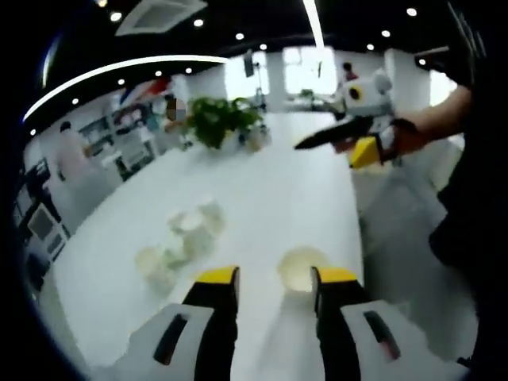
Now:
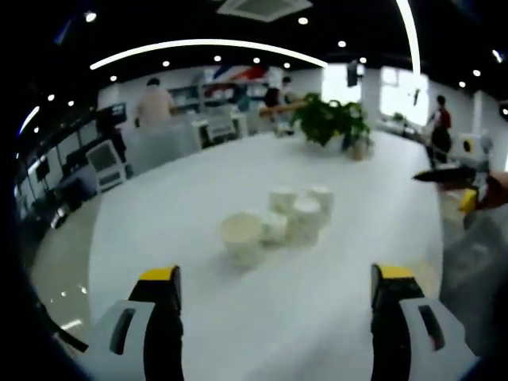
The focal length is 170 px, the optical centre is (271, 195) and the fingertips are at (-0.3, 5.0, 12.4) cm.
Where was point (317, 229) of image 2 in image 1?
[214, 237]
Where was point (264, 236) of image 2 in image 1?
[169, 260]
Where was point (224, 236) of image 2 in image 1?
[137, 271]
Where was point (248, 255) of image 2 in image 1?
[163, 279]
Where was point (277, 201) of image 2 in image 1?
[172, 224]
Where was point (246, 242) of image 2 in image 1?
[152, 271]
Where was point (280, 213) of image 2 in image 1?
[178, 235]
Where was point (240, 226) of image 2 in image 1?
[145, 259]
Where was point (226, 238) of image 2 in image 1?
[139, 272]
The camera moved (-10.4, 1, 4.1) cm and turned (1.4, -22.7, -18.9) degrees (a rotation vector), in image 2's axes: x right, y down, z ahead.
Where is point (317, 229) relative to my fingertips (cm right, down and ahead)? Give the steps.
Match in image 1: (214, 237)
Lens distortion: too large to triangulate
Estimated depth ≈ 31.3 cm
Right of the camera ≈ 8.8 cm
Down from the camera ≈ 6.6 cm
From the fingertips = (right, down, depth) − fingertips = (8.8, 6.6, 31.3) − (-0.3, 5.0, 12.4) = (9.1, 1.6, 18.9) cm
If I closed now, would that point be between the fingertips? no
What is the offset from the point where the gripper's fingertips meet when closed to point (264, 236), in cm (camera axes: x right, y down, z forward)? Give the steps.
Match in image 1: (169, 260)
Lens distortion: too large to triangulate
Estimated depth ≈ 30.5 cm
Right of the camera ≈ -1.3 cm
Down from the camera ≈ 7.6 cm
From the fingertips = (right, down, depth) − fingertips = (-1.3, 7.6, 30.5) − (-0.3, 5.0, 12.4) = (-1.0, 2.6, 18.1) cm
If I closed now, would that point be between the fingertips? no
